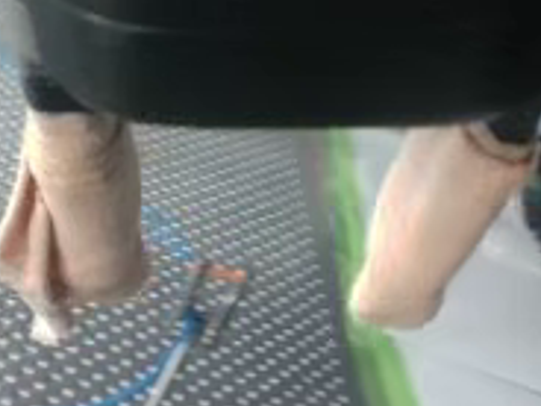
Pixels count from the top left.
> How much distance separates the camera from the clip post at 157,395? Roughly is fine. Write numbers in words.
Five hundred fifty-four millimetres.
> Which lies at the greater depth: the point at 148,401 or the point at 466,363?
The point at 466,363.
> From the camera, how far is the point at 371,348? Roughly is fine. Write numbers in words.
Seven hundred seventy-five millimetres.
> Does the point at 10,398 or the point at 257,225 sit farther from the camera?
The point at 257,225.
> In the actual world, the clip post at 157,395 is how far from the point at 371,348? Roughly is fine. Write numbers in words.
Two hundred seventy-two millimetres.
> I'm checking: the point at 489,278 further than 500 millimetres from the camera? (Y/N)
Y.
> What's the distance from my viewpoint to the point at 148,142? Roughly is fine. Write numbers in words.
Eight hundred eighty-seven millimetres.
